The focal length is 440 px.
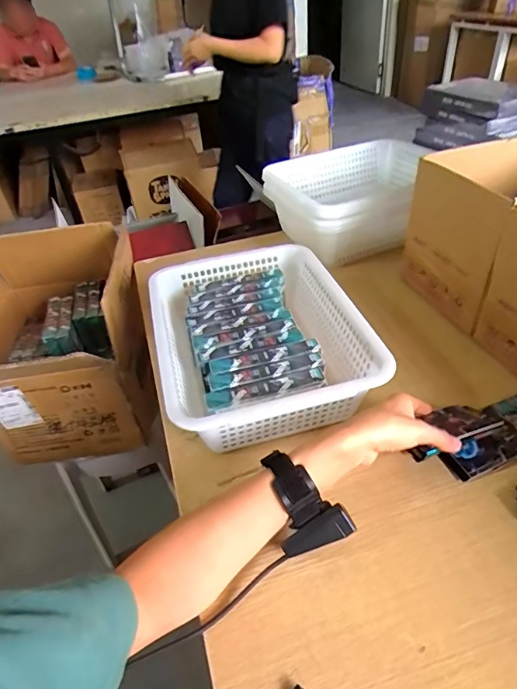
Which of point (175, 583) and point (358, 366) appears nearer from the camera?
point (175, 583)

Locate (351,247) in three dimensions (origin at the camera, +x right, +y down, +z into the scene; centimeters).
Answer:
(17.8, -18.5, 84.7)

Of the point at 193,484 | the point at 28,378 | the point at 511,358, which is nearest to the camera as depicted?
the point at 193,484

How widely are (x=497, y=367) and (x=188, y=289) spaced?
0.487m

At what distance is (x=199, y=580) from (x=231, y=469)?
0.489 ft

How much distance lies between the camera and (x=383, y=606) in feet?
1.350

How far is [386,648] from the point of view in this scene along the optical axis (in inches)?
15.18

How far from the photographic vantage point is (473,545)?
44.7cm

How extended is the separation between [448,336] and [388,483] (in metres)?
0.292

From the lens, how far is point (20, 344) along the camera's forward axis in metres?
1.023

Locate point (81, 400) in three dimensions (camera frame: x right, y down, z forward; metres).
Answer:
(-0.334, 0.106, 0.832)

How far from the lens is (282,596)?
425 mm

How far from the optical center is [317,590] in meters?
0.427

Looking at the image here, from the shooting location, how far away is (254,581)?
43.0cm

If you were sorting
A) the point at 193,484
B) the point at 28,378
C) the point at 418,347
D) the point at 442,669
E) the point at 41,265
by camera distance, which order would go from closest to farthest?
1. the point at 442,669
2. the point at 193,484
3. the point at 418,347
4. the point at 28,378
5. the point at 41,265

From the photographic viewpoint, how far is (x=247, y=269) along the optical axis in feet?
2.417

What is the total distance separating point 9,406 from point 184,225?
584 millimetres

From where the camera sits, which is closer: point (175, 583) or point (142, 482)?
point (175, 583)

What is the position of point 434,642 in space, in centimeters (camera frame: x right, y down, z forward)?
(15.4, 26.1, 38.7)

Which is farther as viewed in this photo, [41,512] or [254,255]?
[41,512]

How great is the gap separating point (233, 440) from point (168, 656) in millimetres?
836

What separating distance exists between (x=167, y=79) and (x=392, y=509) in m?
2.329

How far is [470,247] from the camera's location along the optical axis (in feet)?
2.082
